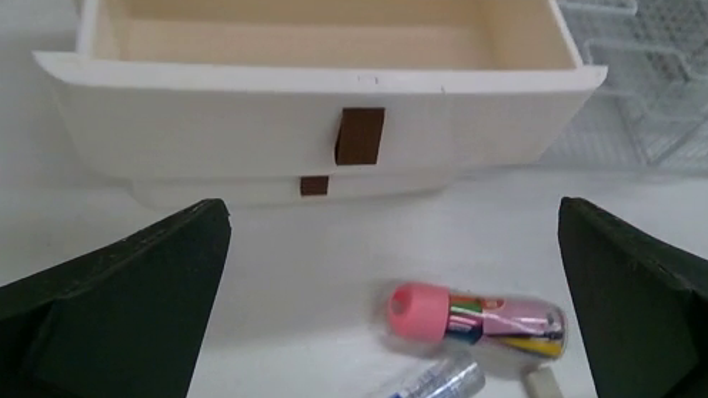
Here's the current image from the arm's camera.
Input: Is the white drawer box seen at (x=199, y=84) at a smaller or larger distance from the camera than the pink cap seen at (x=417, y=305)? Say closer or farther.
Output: Closer.
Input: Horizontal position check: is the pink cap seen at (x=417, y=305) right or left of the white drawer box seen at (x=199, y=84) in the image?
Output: Right.
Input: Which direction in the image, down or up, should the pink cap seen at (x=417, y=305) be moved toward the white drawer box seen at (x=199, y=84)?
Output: Up.
